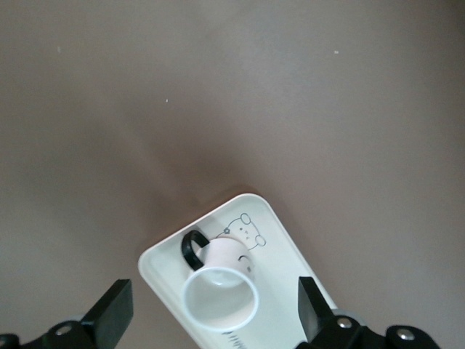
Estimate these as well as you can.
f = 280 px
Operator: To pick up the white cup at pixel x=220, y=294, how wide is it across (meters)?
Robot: 0.080
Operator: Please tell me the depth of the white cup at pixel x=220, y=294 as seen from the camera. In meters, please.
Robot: 0.416
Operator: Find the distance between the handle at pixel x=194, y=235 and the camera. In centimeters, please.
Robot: 38.3
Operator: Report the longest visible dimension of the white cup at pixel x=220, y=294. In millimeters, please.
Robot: 119
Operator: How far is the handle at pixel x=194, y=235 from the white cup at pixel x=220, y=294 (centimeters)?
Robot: 10.5
